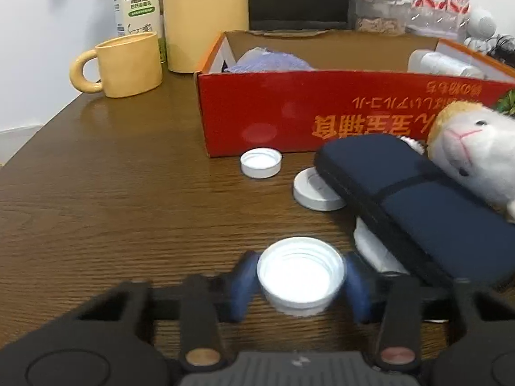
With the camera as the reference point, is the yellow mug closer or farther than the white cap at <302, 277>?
farther
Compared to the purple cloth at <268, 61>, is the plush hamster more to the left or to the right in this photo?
right
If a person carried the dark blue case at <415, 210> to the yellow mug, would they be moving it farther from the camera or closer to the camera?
farther
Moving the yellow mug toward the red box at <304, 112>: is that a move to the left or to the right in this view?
right
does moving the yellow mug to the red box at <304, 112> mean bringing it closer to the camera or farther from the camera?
closer
